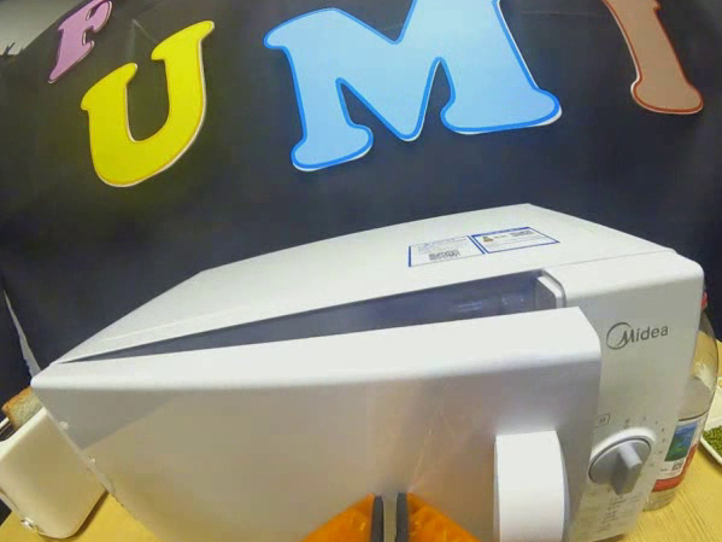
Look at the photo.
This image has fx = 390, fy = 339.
Farther one, pixel 228,497 or pixel 310,353?
Answer: Pixel 228,497
Pixel 475,267 and pixel 310,353: distance in millimeters? Roughly is fine.
Answer: Approx. 87 millimeters
Checking: how far is pixel 109,487 from my camera right now in millimeters? Roughly is fine.
Answer: Approx. 198 millimeters
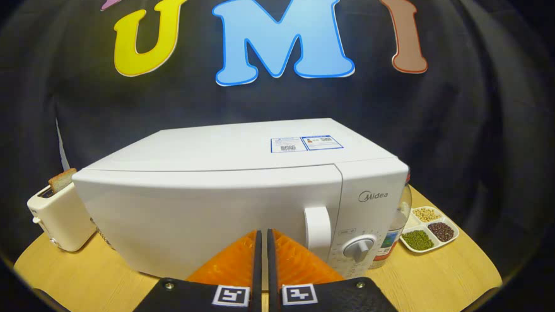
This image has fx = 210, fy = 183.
Farther one, pixel 326,169 or pixel 359,57?
Answer: Pixel 359,57
Pixel 264,197 and pixel 359,57: distance in millimeters? Roughly is fine.
Answer: Approx. 488 millimeters
Checking: how far is pixel 264,197 from my camera right now in millimeters? Roughly is fine.
Answer: Approx. 164 millimeters
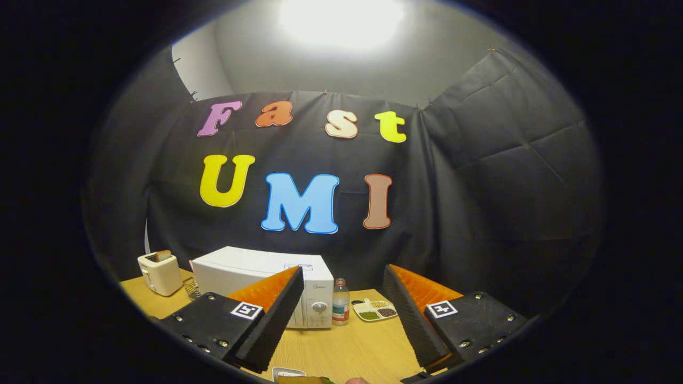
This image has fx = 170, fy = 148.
Farther one, pixel 325,86 or pixel 315,204?
Answer: Pixel 325,86
Pixel 270,267 and pixel 428,148: distance in millimeters? Roughly is fine.
Answer: Approx. 1022 millimeters
Checking: how far is pixel 428,148 from my camera right now in millimeters? Roughly is fine.
Answer: Approx. 915 millimeters
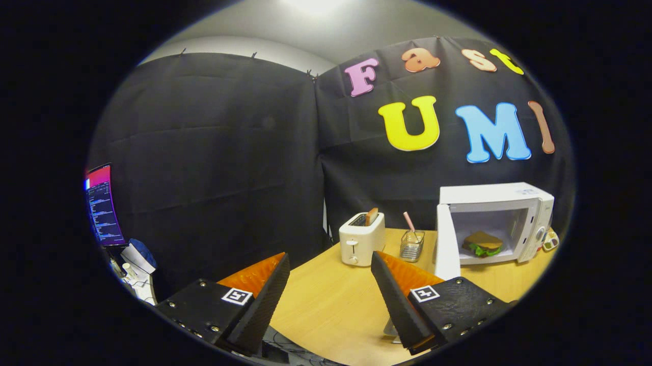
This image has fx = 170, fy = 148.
Farther one, pixel 312,218 or pixel 411,171?
Answer: Pixel 312,218
Pixel 248,196 and pixel 411,171: distance in millimeters? Roughly is fine.
Answer: Approx. 805 millimeters
Checking: how far is pixel 333,229 from my camera right now in millimeters? Roughly is fine.
Answer: Approx. 1115 millimeters
